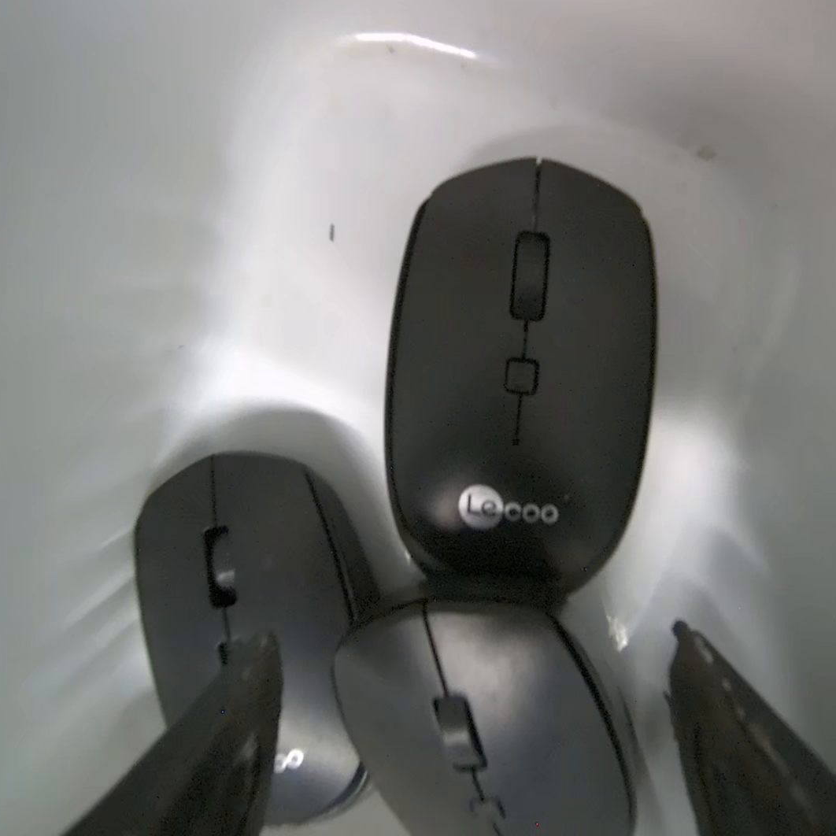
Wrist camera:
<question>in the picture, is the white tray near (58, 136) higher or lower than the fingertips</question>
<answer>Higher</answer>
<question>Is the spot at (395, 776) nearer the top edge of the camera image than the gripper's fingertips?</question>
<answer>No</answer>
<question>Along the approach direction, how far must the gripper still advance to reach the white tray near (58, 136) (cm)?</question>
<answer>3.2 centimeters</answer>
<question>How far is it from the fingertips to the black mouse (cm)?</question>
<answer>1.8 centimeters</answer>
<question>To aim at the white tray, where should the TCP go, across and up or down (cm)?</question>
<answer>Left: 7.1 centimeters, then up: 7.9 centimeters</answer>
